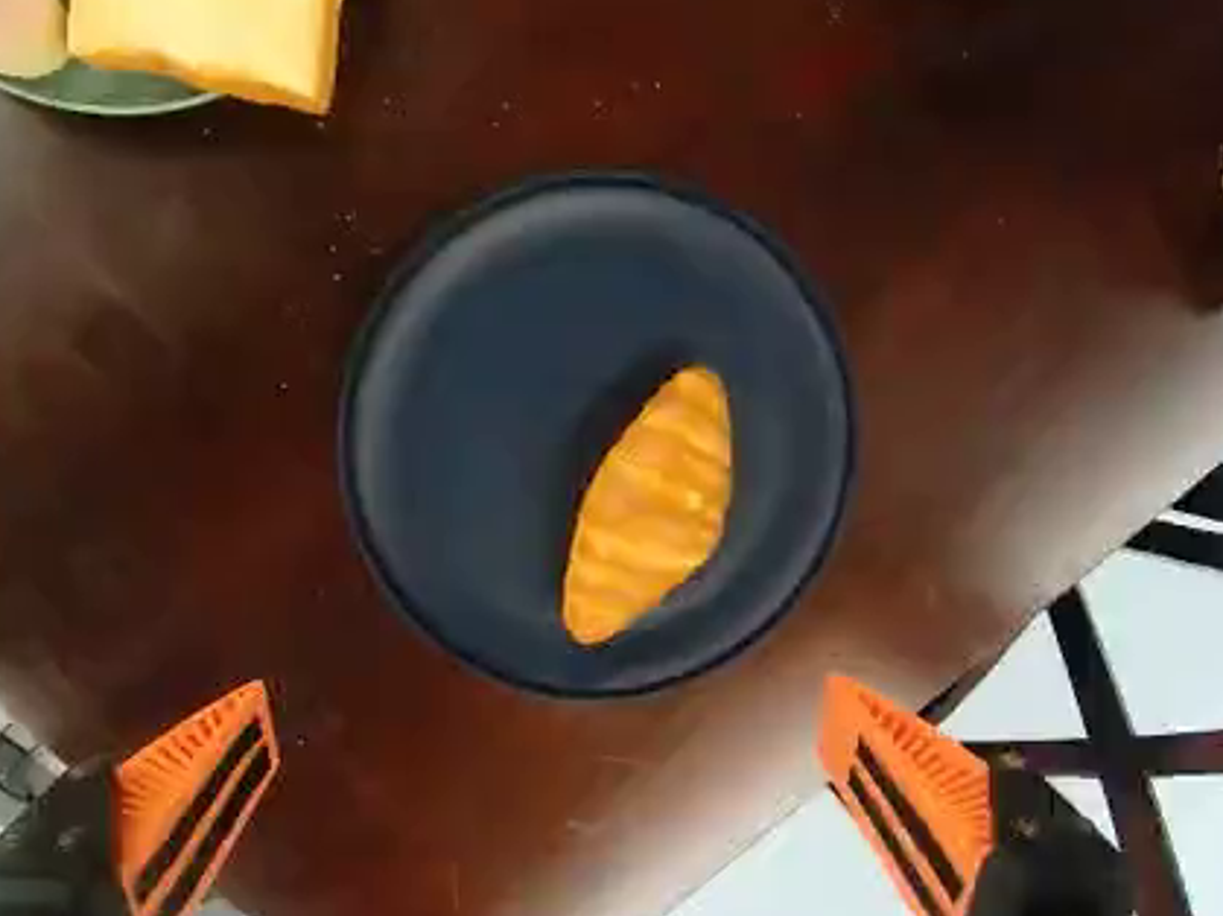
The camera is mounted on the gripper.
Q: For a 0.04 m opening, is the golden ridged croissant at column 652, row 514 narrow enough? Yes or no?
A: No.
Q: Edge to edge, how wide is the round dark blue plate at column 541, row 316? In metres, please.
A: 0.25 m or so.
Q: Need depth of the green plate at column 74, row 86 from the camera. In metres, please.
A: It's 0.31 m away.
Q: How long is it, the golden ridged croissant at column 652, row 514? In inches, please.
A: It comes to about 6 in.
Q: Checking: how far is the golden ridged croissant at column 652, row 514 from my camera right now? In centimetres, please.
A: 33 cm.
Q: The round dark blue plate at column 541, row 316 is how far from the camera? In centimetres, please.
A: 34 cm or so.
